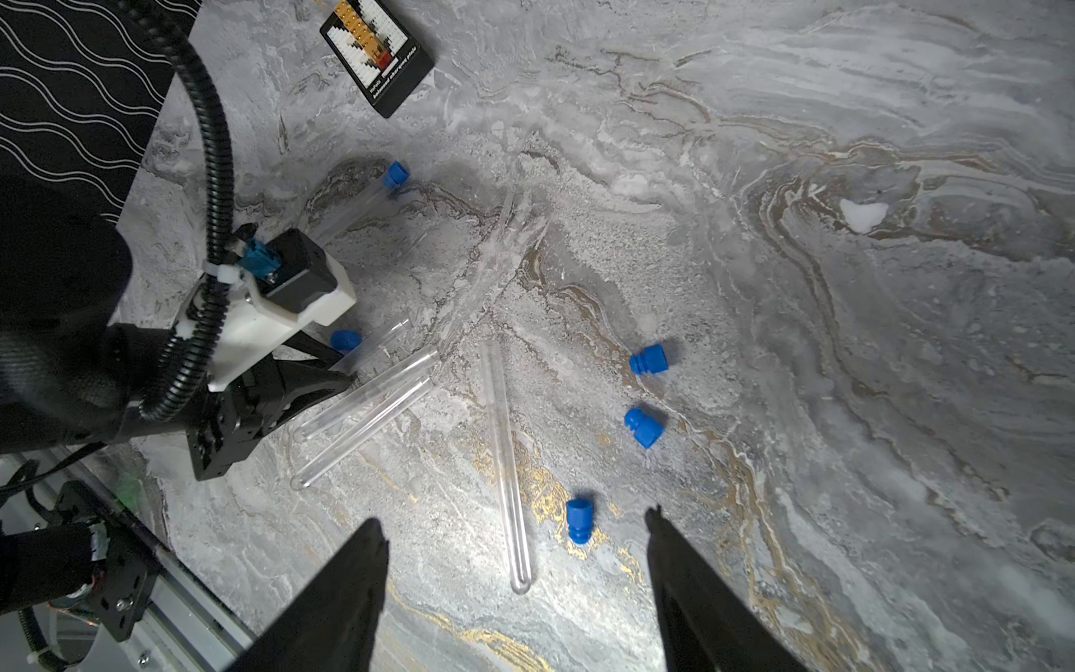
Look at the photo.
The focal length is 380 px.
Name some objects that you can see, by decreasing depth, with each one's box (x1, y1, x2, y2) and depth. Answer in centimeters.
- blue plastic cap: [382, 162, 410, 190], 33.1 cm
- clear glass test tube: [329, 315, 411, 375], 31.8 cm
- clear glass test tube: [291, 377, 433, 491], 28.9 cm
- clear glass test tube: [295, 346, 439, 440], 28.8 cm
- clear glass test tube: [479, 340, 532, 594], 26.1 cm
- blue plastic cap: [630, 344, 669, 375], 22.5 cm
- blue plastic cap: [566, 498, 593, 545], 22.3 cm
- blue plastic cap: [624, 408, 664, 450], 21.7 cm

